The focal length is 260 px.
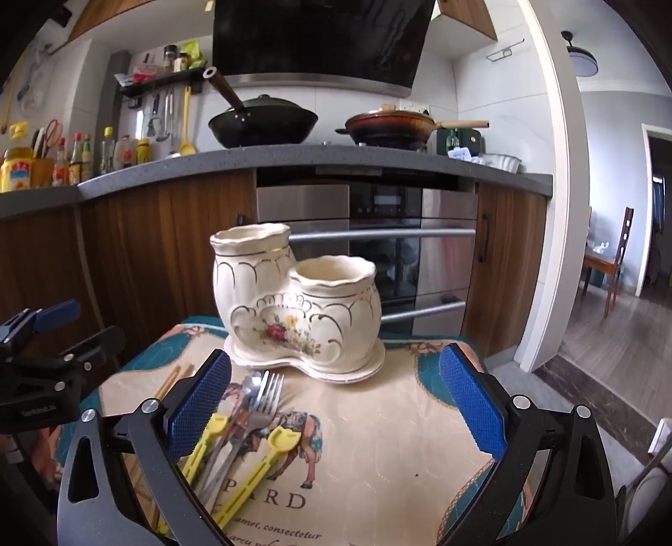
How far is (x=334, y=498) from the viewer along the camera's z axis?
0.421ft

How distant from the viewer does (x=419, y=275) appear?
25.86 inches

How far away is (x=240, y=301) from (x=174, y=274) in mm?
380

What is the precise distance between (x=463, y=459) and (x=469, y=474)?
0.63 inches

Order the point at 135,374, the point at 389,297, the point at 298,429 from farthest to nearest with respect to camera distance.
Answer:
the point at 389,297 > the point at 135,374 > the point at 298,429

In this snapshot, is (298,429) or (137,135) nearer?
(298,429)

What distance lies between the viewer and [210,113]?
829 millimetres

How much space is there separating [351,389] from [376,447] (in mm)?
74

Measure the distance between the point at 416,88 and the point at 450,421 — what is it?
4.574 feet

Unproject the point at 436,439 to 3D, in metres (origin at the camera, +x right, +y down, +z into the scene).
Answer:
(0.083, 0.135, 0.173)

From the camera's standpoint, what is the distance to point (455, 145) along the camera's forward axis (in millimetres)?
902

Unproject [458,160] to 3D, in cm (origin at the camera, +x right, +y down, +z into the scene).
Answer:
(30.7, -29.5, 55.4)

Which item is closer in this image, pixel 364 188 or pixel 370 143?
pixel 364 188

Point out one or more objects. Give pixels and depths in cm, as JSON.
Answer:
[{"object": "steel oven", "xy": [378, 252], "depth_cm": 60.5}, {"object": "white ceramic two-cup utensil holder", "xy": [298, 307], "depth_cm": 22.1}, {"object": "silver fork", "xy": [265, 399], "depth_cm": 22.6}, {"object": "small cloth-covered table", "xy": [378, 441], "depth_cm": 17.8}]

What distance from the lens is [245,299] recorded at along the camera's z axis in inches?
8.74

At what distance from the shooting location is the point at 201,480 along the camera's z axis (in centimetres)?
13.0

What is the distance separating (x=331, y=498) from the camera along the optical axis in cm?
12.9

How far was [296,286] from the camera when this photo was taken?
0.732ft
